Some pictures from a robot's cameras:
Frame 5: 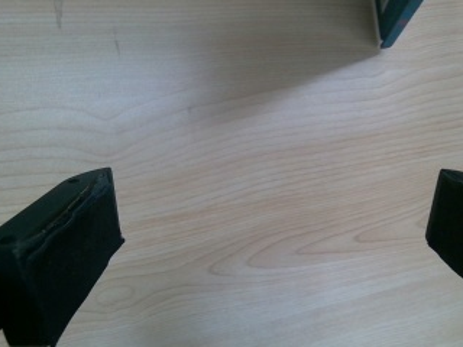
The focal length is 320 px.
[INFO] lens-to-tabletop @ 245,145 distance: 23.3 centimeters
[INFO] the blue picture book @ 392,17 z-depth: 22.5 centimeters
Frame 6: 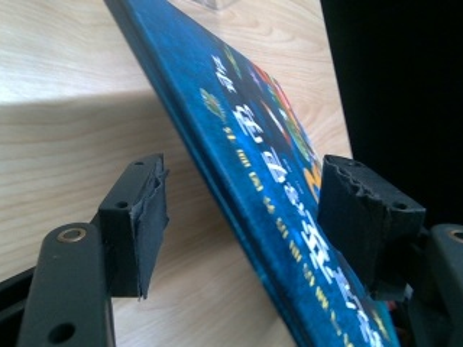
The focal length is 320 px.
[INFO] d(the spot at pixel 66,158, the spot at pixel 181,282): 11.6 centimeters
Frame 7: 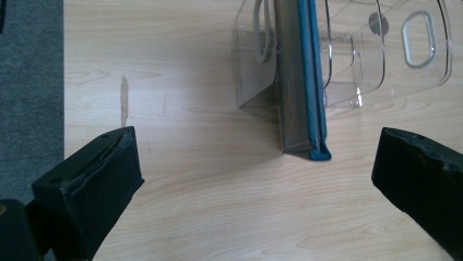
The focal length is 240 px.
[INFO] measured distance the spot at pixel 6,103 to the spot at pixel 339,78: 108.3 centimeters
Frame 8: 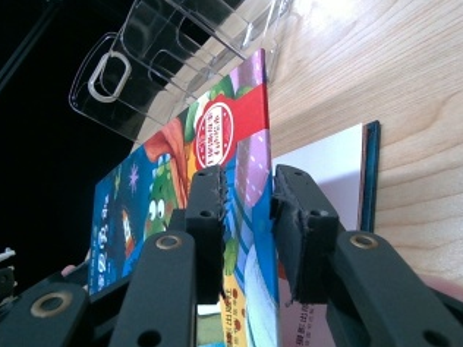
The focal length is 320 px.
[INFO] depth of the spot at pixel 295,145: 21.1 centimeters
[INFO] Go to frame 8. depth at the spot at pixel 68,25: 126.0 centimeters
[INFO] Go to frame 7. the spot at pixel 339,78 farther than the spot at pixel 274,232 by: 6.2 centimeters
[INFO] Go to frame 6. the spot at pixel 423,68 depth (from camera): 86.5 centimeters
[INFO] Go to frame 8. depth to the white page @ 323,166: 18.0 centimeters
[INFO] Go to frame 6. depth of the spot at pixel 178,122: 10.1 centimeters
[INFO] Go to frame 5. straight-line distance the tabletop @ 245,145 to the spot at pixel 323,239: 9.5 centimeters
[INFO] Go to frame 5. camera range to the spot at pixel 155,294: 22.0 centimeters
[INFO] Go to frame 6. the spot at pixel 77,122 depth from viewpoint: 17.5 centimeters
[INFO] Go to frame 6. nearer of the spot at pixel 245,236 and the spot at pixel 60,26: the spot at pixel 245,236
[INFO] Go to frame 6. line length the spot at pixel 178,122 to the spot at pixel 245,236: 4.2 centimeters
